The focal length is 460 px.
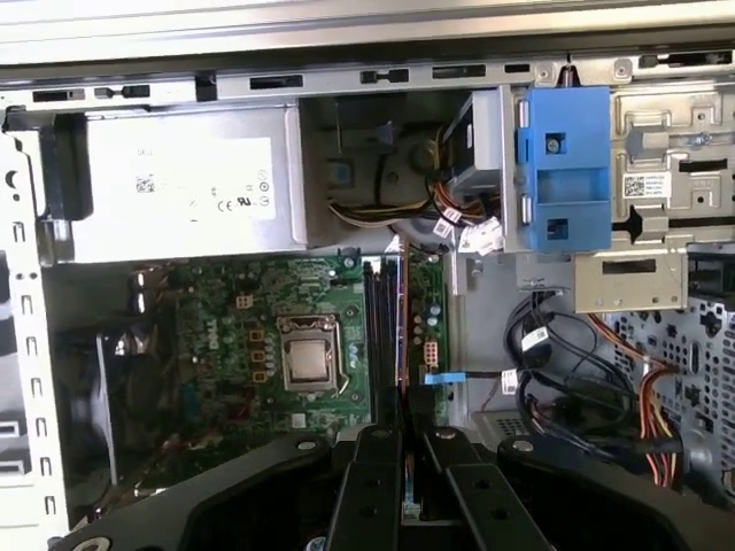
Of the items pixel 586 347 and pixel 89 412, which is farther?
pixel 586 347

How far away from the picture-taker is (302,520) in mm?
107

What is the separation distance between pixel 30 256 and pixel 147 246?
0.057 metres

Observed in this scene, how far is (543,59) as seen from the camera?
225 millimetres

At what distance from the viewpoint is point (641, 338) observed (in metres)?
0.357

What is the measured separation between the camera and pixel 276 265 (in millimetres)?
390

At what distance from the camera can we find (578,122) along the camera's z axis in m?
0.225

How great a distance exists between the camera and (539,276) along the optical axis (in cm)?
34.4

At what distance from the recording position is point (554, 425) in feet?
1.146

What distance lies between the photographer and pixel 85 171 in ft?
0.797

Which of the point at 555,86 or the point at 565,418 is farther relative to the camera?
the point at 565,418

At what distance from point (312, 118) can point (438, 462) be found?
0.221 metres

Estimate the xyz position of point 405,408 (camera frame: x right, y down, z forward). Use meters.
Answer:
(0.012, 0.042, 0.149)

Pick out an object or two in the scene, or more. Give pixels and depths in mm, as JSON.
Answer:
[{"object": "processor socket", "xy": [308, 358], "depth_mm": 392}]

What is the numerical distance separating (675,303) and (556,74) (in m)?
0.137

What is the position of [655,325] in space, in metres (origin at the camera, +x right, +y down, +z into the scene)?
(0.215, 0.034, 0.337)

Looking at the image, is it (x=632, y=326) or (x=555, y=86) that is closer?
(x=555, y=86)

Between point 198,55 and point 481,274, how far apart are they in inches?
11.01
